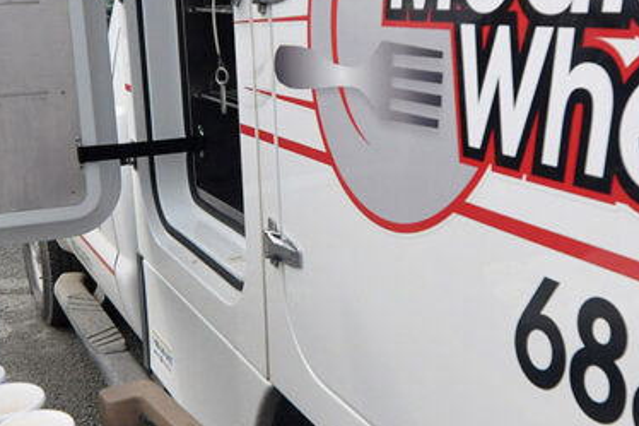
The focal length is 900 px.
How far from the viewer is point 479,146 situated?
1.15 metres

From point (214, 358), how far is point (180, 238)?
491mm

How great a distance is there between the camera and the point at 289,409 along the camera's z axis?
7.59ft

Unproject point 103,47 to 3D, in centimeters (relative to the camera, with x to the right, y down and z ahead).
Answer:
(-62, -47, 266)

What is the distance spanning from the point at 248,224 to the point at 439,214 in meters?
0.74

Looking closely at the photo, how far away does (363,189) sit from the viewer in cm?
145

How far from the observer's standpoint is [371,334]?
1.45 meters

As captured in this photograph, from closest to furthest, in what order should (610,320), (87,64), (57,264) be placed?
1. (610,320)
2. (87,64)
3. (57,264)

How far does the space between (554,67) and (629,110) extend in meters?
0.13

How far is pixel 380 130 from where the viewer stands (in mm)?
1383

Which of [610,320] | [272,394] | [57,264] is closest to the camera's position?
[610,320]

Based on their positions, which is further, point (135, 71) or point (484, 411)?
point (135, 71)

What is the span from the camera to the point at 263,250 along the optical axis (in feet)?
6.09

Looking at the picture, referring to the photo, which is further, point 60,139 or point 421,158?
point 60,139

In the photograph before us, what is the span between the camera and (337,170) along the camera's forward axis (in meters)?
1.53

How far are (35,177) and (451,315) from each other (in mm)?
1716

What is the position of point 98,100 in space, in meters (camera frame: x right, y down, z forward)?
(-0.64, -0.32, 2.68)

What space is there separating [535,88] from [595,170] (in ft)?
0.43

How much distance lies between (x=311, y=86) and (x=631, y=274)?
80 cm

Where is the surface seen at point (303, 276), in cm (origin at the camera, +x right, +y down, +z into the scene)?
(-3, 12, 169)

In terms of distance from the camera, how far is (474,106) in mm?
1156

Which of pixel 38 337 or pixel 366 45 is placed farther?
pixel 38 337

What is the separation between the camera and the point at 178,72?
9.27 ft
